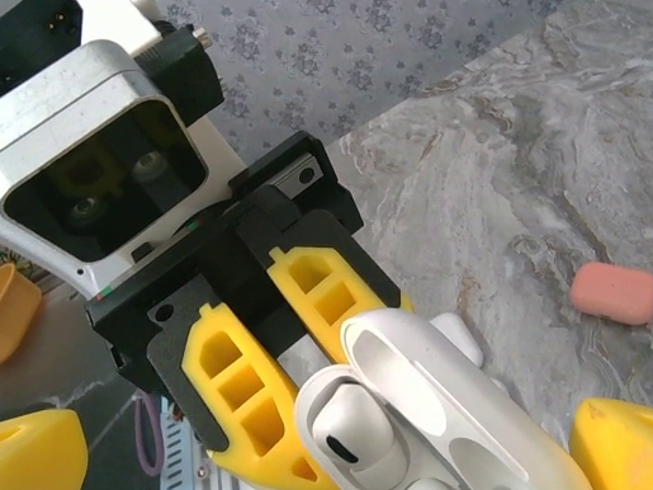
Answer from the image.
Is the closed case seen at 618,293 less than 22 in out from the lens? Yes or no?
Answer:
Yes.
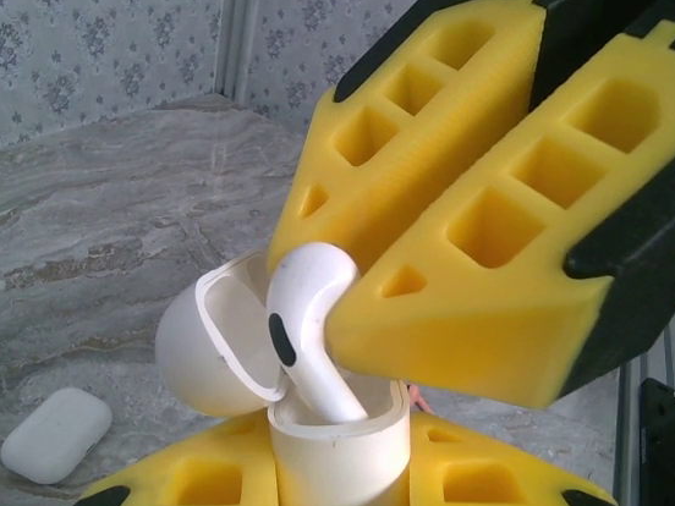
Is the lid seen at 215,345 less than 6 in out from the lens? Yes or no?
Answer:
Yes.
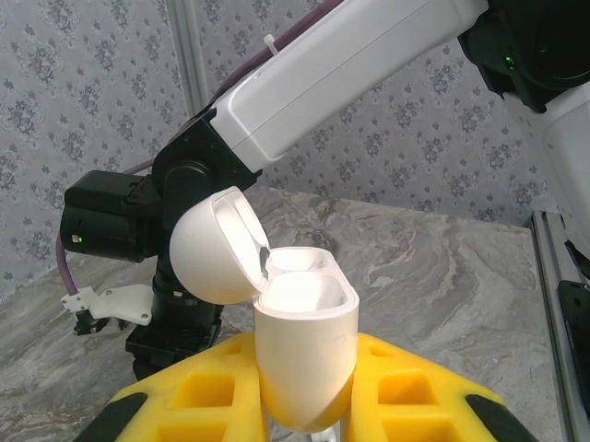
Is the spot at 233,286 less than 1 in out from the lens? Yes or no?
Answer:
No.
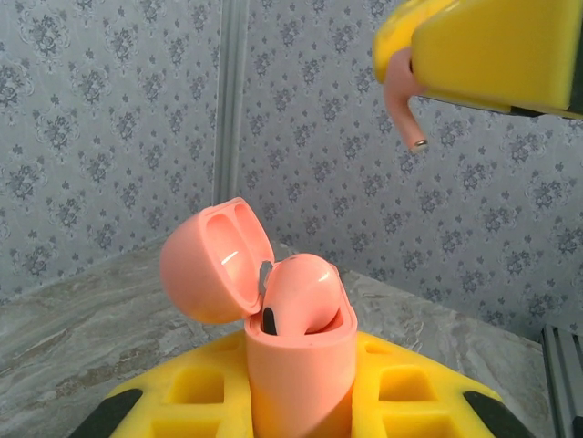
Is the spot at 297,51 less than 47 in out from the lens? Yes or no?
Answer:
Yes.
